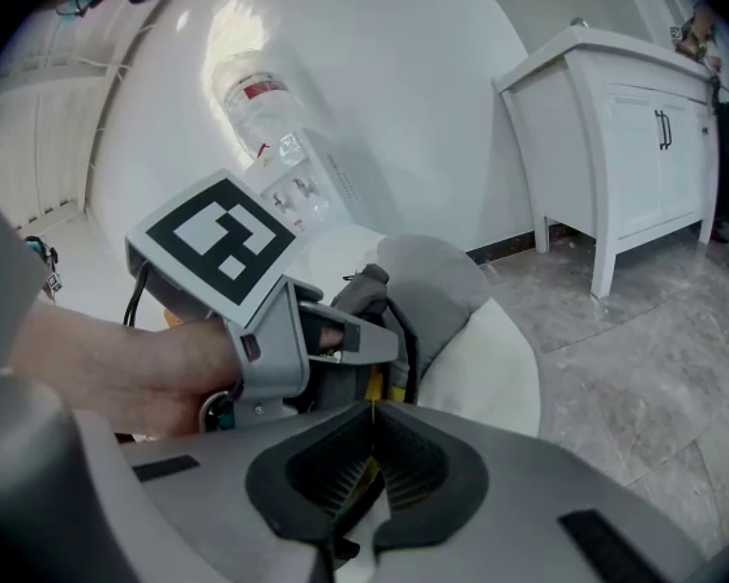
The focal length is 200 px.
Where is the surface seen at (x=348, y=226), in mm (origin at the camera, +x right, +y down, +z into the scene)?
(-43, -174, 514)

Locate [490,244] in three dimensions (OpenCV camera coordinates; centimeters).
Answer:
(61.9, -23.9, 85.0)

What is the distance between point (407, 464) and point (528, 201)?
42.70 inches

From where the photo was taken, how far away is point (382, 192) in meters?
0.841

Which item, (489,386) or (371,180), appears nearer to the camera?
(489,386)

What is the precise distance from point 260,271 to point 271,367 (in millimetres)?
52

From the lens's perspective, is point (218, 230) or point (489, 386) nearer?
point (218, 230)

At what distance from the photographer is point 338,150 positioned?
772 millimetres

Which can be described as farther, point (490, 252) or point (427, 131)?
point (490, 252)

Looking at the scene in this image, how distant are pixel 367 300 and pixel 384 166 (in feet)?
2.732

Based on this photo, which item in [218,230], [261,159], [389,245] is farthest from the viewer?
[261,159]

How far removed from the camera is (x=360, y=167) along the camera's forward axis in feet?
2.619

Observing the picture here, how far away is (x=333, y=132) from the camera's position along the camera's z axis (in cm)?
73.0

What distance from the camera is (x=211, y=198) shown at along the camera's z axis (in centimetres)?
9.4

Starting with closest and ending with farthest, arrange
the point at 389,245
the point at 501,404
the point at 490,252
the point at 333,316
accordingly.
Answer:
the point at 333,316 → the point at 501,404 → the point at 389,245 → the point at 490,252

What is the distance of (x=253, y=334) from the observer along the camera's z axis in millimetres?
96

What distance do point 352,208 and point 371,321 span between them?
2.010ft

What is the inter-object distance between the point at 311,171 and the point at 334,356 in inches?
24.51

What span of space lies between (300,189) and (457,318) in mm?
608

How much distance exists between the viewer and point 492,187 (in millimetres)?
713

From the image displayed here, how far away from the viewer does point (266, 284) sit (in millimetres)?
102

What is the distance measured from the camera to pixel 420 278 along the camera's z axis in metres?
0.309

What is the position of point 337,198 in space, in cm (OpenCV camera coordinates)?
(-8.9, -29.6, 59.9)
